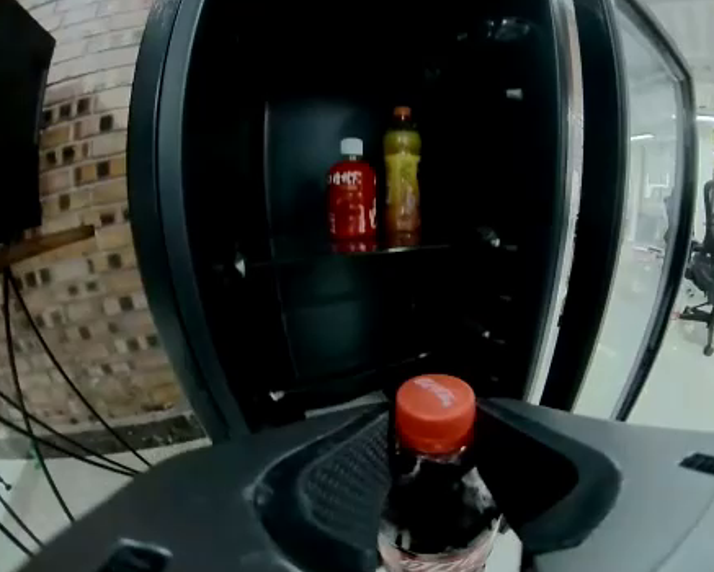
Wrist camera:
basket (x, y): Not found
red bottle (x, y): (353, 198)
pixel (312, 273) compared to the yellow bottle, nearer: The yellow bottle
